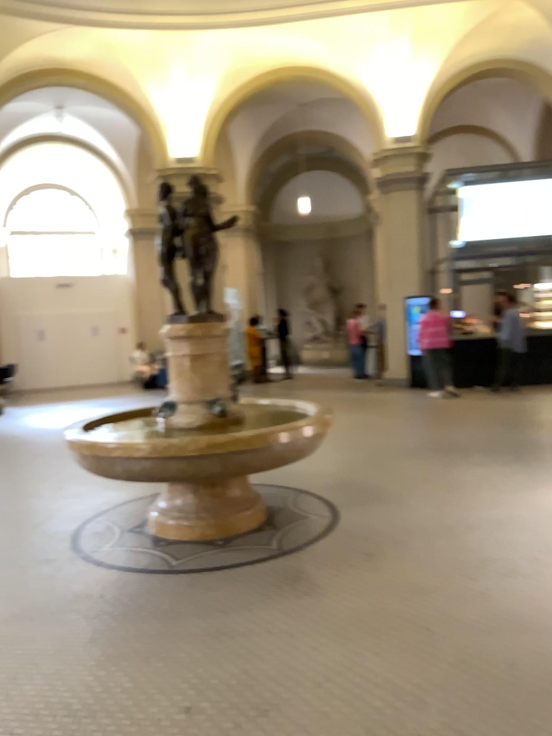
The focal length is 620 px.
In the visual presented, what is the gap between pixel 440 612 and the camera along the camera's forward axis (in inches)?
119

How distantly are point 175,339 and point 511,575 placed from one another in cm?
263

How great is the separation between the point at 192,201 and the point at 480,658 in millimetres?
3440

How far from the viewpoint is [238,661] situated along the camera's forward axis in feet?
8.86

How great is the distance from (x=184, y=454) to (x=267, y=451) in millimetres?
517

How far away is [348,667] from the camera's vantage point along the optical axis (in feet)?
8.57

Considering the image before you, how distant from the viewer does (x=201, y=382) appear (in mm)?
4453

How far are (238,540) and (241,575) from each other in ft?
1.77

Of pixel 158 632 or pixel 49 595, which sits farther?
pixel 49 595

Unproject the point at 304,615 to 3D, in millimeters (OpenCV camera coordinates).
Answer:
(137, 1241, 3086)

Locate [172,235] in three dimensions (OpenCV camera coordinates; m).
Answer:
(-0.75, -0.93, 4.43)

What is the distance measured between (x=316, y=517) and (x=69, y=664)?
2.12m

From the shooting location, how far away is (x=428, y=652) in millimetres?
2686

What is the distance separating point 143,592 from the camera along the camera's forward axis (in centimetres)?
346

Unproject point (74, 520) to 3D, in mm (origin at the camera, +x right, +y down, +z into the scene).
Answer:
(-1565, 1195, 4797)

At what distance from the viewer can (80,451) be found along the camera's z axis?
3965 millimetres

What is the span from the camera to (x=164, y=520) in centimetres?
430

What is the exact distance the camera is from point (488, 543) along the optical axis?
3.88m

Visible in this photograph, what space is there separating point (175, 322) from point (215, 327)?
0.29 meters
